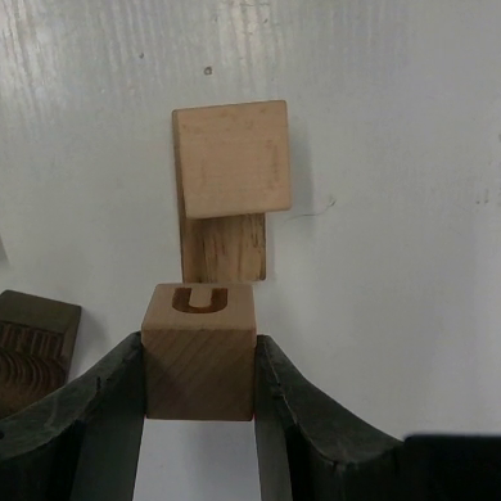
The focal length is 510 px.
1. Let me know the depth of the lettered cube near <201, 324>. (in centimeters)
12.8 centimeters
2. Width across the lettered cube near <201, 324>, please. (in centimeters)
2.8 centimeters
